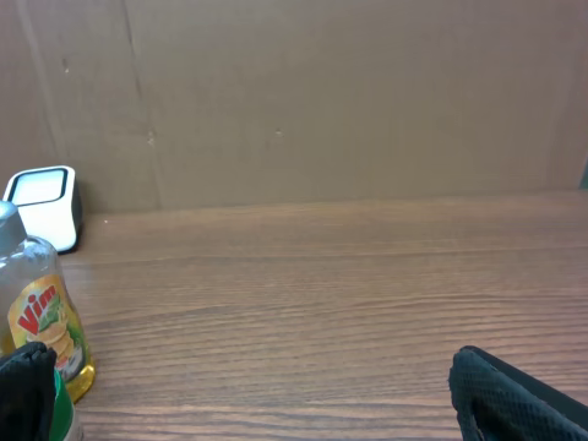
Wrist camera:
Estimate the left/right move needed to align the gripper with the bottle @ column 21, row 301. (Unit: centimeters) left by 16.0 centimeters
Advance the TCP 30 centimeters along its approach direction: would it remain short of the bottle @ column 21, row 301? Reply YES or NO. NO
